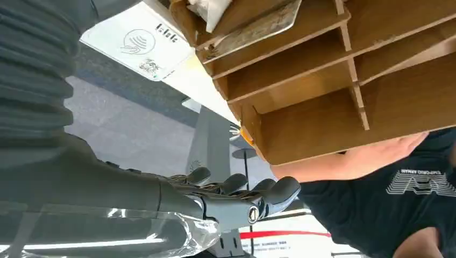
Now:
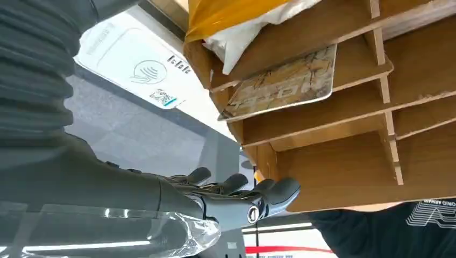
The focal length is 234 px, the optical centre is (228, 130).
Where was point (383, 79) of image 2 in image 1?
[343, 27]
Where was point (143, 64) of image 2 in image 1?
[133, 33]
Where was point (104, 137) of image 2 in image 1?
[92, 133]
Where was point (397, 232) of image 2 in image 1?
[379, 200]
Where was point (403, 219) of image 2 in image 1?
[383, 188]
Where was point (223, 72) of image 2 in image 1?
[207, 30]
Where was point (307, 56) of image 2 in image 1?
[278, 9]
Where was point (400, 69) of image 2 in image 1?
[359, 22]
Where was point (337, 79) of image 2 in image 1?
[305, 30]
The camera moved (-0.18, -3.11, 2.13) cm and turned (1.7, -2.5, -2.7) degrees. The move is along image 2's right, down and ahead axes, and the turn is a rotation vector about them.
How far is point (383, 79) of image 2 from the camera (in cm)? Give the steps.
Match in image 1: (343, 27)
Lens distortion: small
With the camera's turn undone = (343, 27) rotated by (-1.7, 2.5, 2.7) degrees = (359, 39)
Disparity in y = 39 - 79 = -40 px
Pixels from centre = 39 - 130 = -91 px
Depth = (focal length * move down - pixels from centre * move ahead) / disparity = (234 * (-3.11) - (-91) * 2.13) / (-40) = (-727.74 - (-193.83)) / (-40) = -533.91 / (-40) = 13.3 cm
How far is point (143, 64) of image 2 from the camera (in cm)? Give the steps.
Match in image 1: (133, 33)
Lens distortion: small
With the camera's turn undone = (133, 33) rotated by (-1.7, 2.5, 2.7) degrees = (150, 39)
Disparity in y = 39 - 64 = -25 px
Pixels from centre = 39 - 130 = -91 px
Depth = (focal length * move down - pixels from centre * move ahead) / disparity = (234 * (-3.11) - (-91) * 2.13) / (-25) = (-727.74 - (-193.83)) / (-25) = -533.91 / (-25) = 21.4 cm
